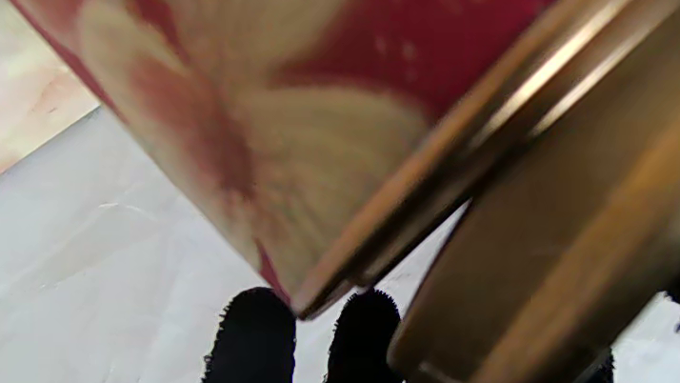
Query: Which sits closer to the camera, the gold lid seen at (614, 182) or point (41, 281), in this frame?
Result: the gold lid seen at (614, 182)
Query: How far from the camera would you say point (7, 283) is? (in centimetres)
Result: 28.4 cm
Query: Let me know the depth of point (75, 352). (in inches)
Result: 10.8 in
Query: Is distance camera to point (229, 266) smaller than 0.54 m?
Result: yes
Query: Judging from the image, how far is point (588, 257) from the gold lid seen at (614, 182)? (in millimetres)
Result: 8 mm
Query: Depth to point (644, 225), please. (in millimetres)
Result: 51 mm
